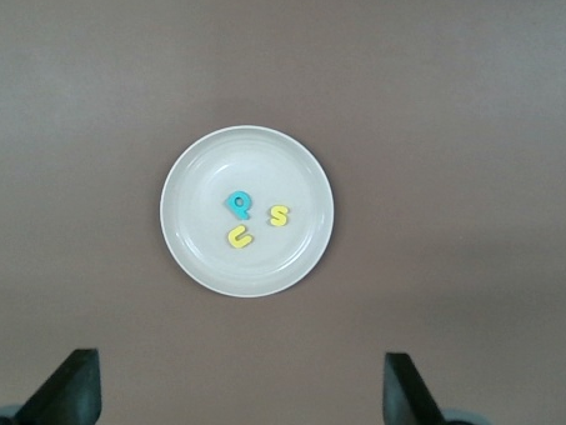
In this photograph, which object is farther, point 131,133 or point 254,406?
point 254,406

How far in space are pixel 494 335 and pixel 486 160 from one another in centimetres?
21.7

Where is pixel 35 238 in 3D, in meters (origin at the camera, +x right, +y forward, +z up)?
(-0.299, 0.581, -0.031)

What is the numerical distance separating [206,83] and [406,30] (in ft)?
0.79

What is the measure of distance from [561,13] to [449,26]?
0.440 ft

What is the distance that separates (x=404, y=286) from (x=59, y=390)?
516 mm

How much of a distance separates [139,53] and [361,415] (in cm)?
51.8

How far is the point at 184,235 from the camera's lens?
1.876 ft

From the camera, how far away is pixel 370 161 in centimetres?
57.5

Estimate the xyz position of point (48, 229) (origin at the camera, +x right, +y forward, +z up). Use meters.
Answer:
(-0.283, 0.579, -0.020)

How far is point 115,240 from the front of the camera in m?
0.58

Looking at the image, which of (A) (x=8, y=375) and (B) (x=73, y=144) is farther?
(A) (x=8, y=375)

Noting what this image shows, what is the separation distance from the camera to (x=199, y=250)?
57.7 centimetres

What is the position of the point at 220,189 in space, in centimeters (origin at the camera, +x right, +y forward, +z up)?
(-7.4, 57.2, 2.8)

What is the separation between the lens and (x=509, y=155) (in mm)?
576

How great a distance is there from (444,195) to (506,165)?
3.27 inches

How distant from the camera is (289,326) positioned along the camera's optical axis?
23.66 inches

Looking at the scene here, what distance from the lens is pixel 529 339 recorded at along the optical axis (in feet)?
2.00

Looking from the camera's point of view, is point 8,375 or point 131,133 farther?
point 8,375

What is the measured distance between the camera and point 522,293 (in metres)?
0.60

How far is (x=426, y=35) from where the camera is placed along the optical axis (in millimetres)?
556
